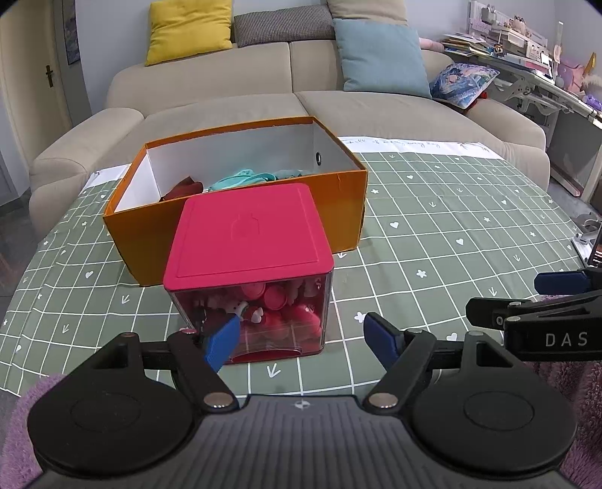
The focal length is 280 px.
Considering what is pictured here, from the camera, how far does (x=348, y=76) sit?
1.03 metres

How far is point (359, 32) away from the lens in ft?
3.18

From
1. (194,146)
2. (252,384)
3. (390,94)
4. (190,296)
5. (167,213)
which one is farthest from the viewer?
(390,94)

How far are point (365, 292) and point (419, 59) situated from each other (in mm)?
1277

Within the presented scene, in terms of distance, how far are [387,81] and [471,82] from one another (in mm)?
390

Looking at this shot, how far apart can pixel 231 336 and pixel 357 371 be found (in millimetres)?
164

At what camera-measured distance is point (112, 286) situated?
1.021ft

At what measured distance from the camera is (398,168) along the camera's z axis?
1.733 ft

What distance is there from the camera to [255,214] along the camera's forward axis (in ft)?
0.72

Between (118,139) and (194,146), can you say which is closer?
(194,146)

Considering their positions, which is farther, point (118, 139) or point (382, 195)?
point (118, 139)

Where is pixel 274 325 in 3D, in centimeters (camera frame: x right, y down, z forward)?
(-2.1, 5.8, 21.4)

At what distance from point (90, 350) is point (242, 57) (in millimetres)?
1267

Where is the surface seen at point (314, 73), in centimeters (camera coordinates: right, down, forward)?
(6.0, -80.6, 109.9)

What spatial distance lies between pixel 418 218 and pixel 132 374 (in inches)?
16.50

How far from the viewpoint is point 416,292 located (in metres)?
0.30

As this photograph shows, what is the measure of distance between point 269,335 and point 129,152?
2.529 ft

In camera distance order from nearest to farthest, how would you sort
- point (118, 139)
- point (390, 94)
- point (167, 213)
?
point (167, 213) → point (118, 139) → point (390, 94)

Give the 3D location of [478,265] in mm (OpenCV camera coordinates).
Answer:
(241, 20, 330)

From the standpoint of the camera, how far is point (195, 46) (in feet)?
3.15

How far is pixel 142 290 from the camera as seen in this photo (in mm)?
307

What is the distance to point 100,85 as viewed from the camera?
1085mm

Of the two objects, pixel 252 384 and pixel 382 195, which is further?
pixel 382 195
